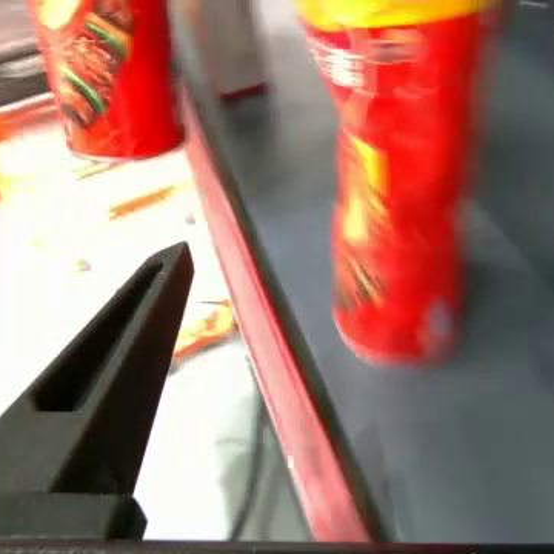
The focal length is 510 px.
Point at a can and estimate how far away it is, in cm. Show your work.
Location: (103, 37)
Edges: (49, 84), (170, 66)
Apparent size = √((170 − 49)² + (84 − 66)²) = 122 px
Actual size ≈ 6.2 cm
Depth = focal length × actual size ÷ apparent size = 510 × 6.2 ÷ 122 = 25.9 cm
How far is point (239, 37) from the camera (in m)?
0.40
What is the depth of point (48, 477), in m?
0.07
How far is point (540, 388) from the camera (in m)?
0.25
